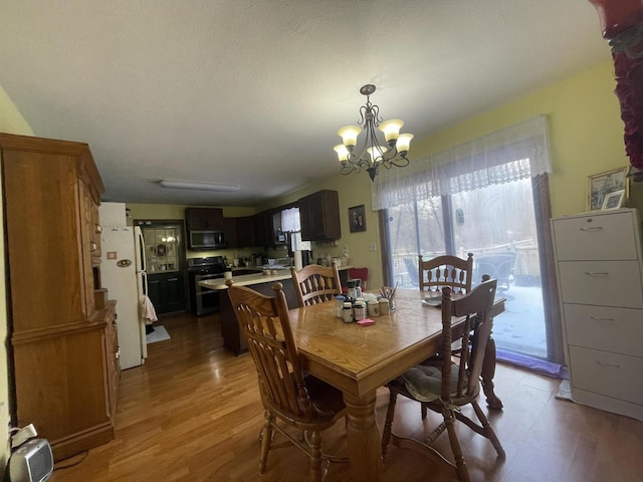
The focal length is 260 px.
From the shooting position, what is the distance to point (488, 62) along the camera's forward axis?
175 cm

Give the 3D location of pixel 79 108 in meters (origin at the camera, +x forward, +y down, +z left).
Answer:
(1.96, -0.99, 1.81)

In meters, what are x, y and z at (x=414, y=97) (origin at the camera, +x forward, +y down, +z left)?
(2.12, -1.16, -0.75)

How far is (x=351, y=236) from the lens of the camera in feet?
13.2

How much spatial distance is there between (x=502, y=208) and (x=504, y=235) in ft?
0.84

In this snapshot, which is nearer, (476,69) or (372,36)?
(372,36)

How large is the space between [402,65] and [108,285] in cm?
343

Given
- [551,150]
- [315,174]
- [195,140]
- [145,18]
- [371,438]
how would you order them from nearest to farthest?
[371,438], [145,18], [551,150], [195,140], [315,174]

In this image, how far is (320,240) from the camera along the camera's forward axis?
4.46 metres

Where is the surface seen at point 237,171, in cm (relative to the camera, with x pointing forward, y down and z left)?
(371, -99, 119)

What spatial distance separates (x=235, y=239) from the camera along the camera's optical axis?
241 inches

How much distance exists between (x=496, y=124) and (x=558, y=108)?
430 mm

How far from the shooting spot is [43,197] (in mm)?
1589

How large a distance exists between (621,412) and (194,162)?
4.30m

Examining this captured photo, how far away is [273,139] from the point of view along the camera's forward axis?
8.94 feet

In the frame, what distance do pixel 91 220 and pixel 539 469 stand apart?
3358 mm

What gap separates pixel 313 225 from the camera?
426 cm

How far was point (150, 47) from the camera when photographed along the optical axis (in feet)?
4.67

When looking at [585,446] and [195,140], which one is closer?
[585,446]

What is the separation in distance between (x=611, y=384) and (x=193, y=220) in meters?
6.16

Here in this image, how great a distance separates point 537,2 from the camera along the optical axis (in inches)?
51.8

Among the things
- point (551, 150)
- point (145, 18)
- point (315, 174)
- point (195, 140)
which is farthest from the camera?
point (315, 174)

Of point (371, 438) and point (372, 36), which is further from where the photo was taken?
point (372, 36)
